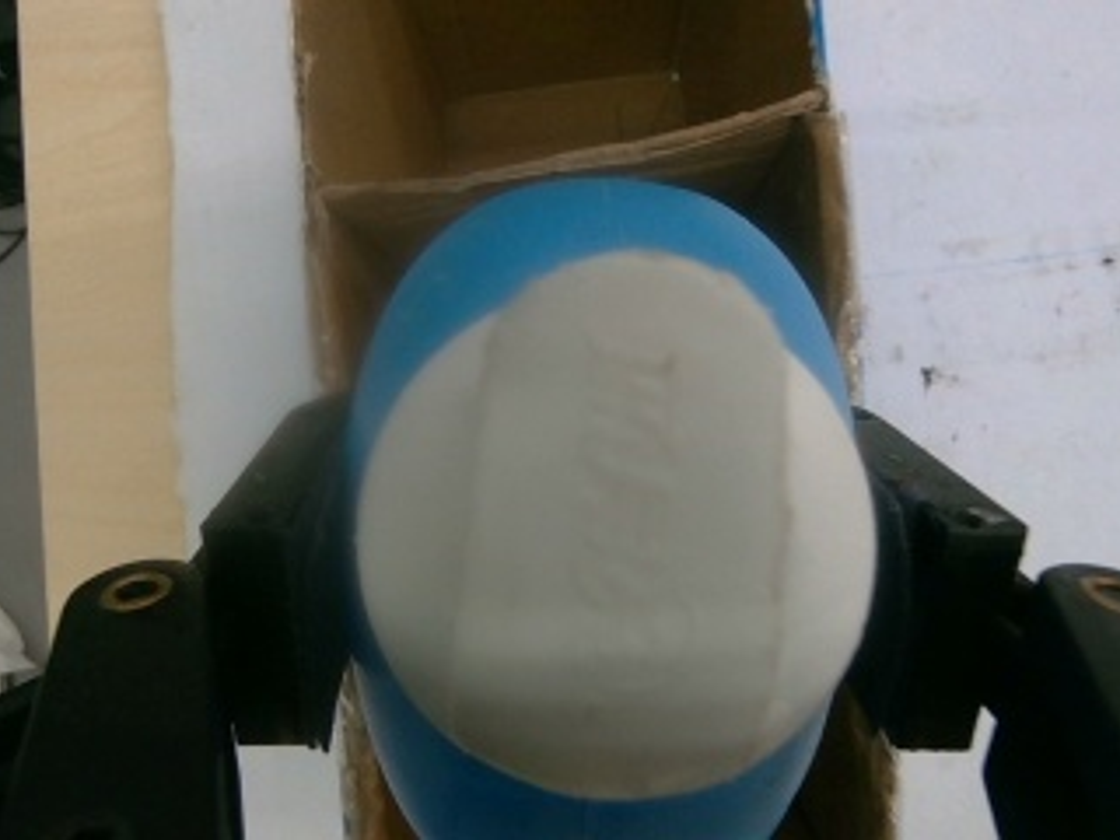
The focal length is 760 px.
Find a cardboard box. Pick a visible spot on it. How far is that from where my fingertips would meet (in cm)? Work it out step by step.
Where the fingertips would meet: pixel (570, 464), depth ≈ 11.2 cm
Cardboard box: pixel (470, 96), depth ≈ 30.3 cm
Ahead = object depth − fingertip depth = 30.3 − 11.2 = 19.1 cm
Right of the fingertips ≈ -2.1 cm
Down from the fingertips ≈ -13.6 cm
Total distance = √(ahead² + right² + down²) = √(19.1² + (-2.1)² + (-13.6)²) = 23.5 cm
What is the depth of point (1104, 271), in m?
0.28
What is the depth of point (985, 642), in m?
0.07
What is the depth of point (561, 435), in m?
0.07
